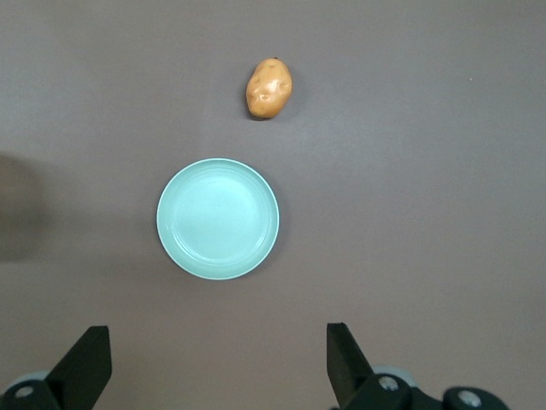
- estimated width of the pale green plate: 19.7 cm
